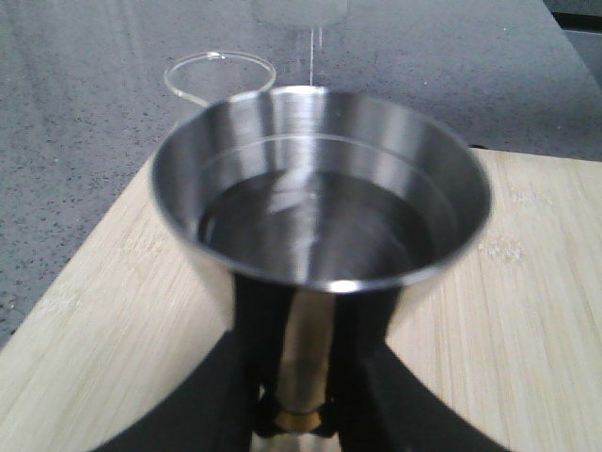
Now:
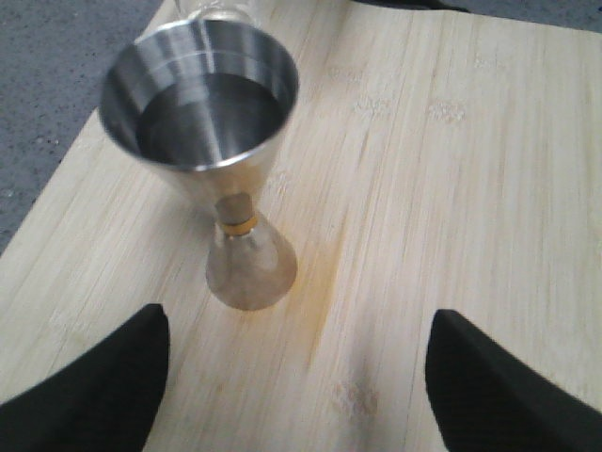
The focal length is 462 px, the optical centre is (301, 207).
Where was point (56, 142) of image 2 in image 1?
[11, 306]
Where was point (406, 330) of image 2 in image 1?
out of view
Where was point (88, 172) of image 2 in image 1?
[52, 346]
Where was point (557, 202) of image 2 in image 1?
out of view
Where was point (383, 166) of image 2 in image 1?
[445, 317]
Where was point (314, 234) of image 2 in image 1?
hidden
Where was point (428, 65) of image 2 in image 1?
hidden
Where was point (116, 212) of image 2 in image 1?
[87, 403]
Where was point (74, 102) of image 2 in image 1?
[41, 254]
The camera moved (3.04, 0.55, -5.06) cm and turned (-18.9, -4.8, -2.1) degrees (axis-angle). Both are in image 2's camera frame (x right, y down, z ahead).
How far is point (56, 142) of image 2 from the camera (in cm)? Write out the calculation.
Match in image 1: (11, 306)
Lens distortion: small
Without the rotation = (11, 306) rotated by (18.9, 4.8, 2.1) degrees = (65, 141)
Parallax in x = 65 − 56 = 9 px, too small to triangulate
Depth by eye ≈ 26.7 cm
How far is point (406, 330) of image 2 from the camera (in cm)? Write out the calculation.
Match in image 1: out of view, so can't triangulate
Depth by eye ≈ 19.3 cm
